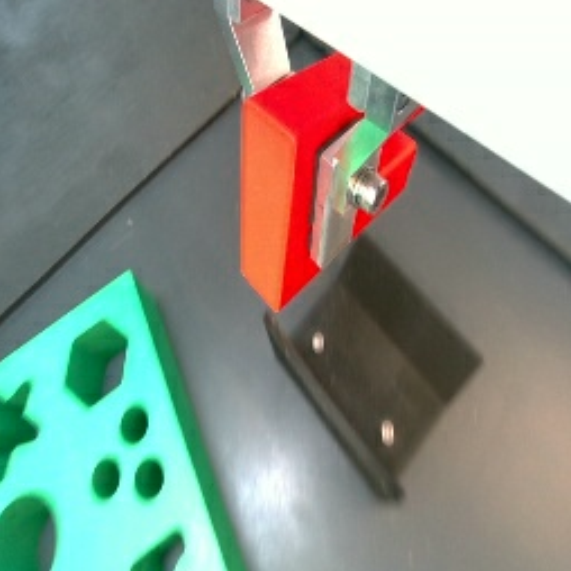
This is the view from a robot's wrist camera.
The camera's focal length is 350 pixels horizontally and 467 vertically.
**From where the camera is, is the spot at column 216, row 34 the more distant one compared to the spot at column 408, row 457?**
yes

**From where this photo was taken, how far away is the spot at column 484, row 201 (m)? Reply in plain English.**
0.337 m, roughly.

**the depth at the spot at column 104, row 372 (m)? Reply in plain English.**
That's 0.314 m.

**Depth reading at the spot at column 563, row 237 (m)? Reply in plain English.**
About 0.302 m from the camera.

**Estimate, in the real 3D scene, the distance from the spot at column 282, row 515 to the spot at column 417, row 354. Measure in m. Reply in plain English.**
They're about 0.142 m apart.

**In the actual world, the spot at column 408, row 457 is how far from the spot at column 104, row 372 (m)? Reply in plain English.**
That's roughly 0.264 m.

